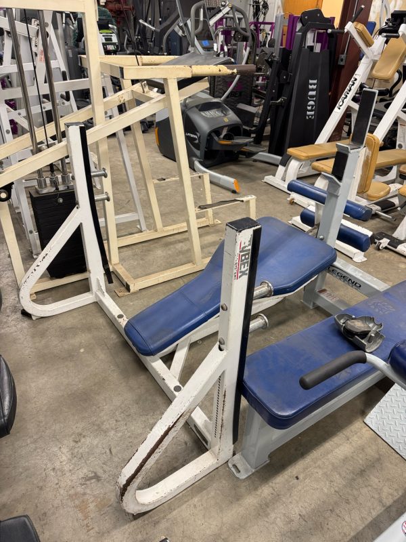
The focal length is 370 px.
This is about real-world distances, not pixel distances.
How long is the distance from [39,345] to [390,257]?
8.29ft

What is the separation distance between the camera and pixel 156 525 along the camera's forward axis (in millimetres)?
1272

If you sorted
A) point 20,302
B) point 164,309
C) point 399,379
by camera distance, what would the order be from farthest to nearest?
point 20,302, point 164,309, point 399,379

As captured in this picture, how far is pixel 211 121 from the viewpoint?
395cm

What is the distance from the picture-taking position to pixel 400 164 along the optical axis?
150 inches

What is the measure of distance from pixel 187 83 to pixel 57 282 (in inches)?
57.2

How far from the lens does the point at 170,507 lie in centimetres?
132

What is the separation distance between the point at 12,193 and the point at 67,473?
8.74 ft

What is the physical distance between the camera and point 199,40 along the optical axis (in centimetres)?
418

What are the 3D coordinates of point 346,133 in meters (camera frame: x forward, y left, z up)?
(6.09, -2.34, 2.25)

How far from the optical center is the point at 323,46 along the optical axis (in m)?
3.97

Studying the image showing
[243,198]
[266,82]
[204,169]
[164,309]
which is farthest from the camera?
[266,82]

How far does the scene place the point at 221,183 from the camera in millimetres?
3189

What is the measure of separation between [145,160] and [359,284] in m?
1.67

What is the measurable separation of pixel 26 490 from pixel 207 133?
11.3 feet

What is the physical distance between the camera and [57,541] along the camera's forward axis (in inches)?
48.4

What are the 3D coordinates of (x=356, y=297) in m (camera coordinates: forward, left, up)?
(2.42, -0.99, -0.17)

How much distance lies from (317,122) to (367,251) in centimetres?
200

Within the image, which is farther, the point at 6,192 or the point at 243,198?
the point at 243,198

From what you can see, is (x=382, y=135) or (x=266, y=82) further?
(x=266, y=82)

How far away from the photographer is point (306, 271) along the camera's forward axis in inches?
68.4

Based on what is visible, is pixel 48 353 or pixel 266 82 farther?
pixel 266 82

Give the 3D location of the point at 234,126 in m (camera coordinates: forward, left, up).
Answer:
(4.18, -0.35, 1.62)
